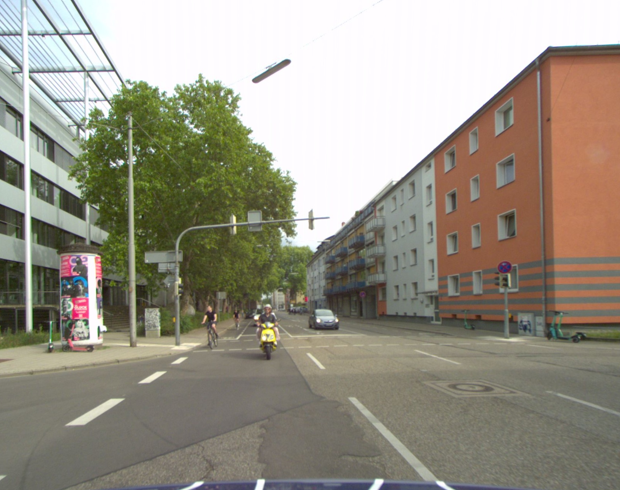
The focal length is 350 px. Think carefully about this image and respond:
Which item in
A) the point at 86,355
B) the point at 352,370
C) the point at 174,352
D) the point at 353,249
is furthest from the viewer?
the point at 353,249

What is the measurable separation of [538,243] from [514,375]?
10.6 metres

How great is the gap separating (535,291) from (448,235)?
8269 mm

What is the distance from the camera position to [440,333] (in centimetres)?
2244

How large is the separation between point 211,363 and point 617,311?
17.3 m

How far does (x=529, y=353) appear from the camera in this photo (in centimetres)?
1350

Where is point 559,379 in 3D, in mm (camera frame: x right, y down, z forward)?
(5648, 3131, 8483)

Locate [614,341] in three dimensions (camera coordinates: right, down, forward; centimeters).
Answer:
(1164, 389, 1487)

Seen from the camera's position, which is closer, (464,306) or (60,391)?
(60,391)

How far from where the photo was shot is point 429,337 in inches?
806

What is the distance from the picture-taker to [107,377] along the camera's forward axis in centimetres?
817

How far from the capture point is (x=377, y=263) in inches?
1532

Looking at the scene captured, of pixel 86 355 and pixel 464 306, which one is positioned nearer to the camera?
pixel 86 355

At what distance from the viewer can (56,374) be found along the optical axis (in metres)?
8.27

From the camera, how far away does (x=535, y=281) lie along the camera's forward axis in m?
17.6

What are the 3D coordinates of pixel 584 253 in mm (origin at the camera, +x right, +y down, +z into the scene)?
(11486, 566, 16863)

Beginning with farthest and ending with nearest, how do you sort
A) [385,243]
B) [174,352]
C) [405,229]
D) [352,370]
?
1. [385,243]
2. [405,229]
3. [174,352]
4. [352,370]

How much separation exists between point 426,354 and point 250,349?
22.1 ft

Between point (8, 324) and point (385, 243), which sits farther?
point (385, 243)

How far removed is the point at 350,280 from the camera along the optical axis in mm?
50709

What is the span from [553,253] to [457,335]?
20.7ft

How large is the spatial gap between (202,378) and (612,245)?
18.2m

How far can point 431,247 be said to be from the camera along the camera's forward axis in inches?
1088
